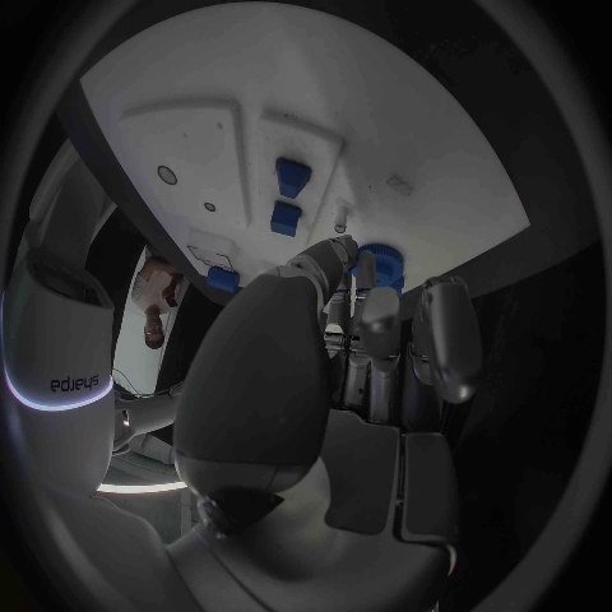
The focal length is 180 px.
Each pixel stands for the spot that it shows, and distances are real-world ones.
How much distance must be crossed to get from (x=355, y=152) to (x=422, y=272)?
15.4 centimetres

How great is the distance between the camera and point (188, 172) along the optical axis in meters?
0.116

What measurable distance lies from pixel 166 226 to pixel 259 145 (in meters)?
0.231

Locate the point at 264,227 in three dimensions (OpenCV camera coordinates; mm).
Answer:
(-47, -68, 176)

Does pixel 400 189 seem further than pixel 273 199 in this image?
No

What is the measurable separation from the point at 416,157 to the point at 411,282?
16.1 cm

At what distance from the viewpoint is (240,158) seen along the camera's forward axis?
0.109 m

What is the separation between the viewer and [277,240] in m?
0.197

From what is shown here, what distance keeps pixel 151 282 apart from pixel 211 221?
1504 millimetres

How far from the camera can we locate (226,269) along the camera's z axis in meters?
0.300

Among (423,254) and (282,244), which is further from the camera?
(282,244)

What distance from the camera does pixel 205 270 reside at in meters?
0.355

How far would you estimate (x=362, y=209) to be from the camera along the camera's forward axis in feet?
0.451

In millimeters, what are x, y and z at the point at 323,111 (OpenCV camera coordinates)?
(8, -90, 77)

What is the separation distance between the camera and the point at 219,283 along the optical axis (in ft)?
1.030

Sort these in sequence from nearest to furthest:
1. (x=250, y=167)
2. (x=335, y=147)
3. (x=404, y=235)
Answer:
(x=335, y=147), (x=250, y=167), (x=404, y=235)

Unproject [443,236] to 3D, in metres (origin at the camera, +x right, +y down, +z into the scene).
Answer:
(0.126, -0.053, 0.131)

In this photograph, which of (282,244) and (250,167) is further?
(282,244)

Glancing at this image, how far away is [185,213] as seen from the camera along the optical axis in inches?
6.66

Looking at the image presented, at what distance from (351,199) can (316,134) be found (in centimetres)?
5.6

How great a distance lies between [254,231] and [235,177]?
0.079 m

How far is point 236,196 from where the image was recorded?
0.143 meters

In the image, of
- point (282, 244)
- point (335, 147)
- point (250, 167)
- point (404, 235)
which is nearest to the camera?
point (335, 147)
